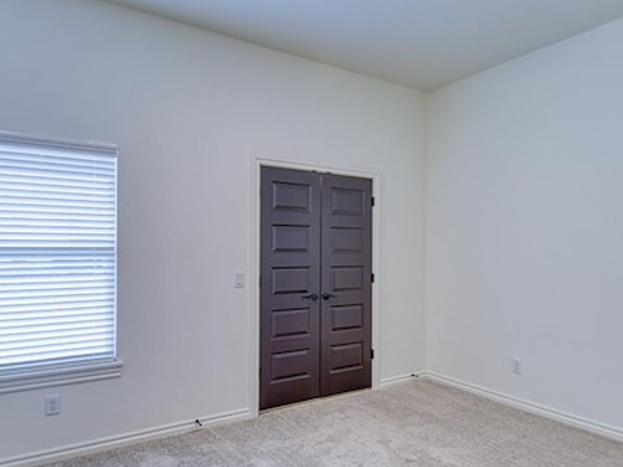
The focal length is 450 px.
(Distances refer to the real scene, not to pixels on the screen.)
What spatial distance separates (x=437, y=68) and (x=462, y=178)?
1.09 meters

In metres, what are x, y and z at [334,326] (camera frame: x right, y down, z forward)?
(0.21, 0.87, 4.15)

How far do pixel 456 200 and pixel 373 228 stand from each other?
898 millimetres

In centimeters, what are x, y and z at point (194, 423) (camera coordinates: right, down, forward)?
(-88, 143, 334)

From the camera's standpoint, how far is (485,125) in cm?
429

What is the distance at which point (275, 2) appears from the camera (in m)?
3.06

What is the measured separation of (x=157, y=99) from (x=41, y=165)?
92cm

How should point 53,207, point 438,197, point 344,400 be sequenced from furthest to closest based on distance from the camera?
point 438,197 → point 344,400 → point 53,207

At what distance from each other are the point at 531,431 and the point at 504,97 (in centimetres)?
283

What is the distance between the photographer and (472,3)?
10.2ft

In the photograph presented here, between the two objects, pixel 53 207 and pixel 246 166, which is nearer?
pixel 53 207

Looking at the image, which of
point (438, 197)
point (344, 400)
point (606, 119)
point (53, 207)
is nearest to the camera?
point (53, 207)

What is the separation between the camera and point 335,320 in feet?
13.7

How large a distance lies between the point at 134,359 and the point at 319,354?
5.36 ft

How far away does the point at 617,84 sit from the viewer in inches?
131

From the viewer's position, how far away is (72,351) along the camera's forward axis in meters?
2.89

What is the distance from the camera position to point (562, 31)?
3.52m

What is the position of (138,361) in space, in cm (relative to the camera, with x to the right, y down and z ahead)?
(-122, 91, 312)

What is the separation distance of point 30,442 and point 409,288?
348cm

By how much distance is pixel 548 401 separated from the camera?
3.69 metres

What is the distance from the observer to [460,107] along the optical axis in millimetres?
4536

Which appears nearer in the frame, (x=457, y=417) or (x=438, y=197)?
(x=457, y=417)
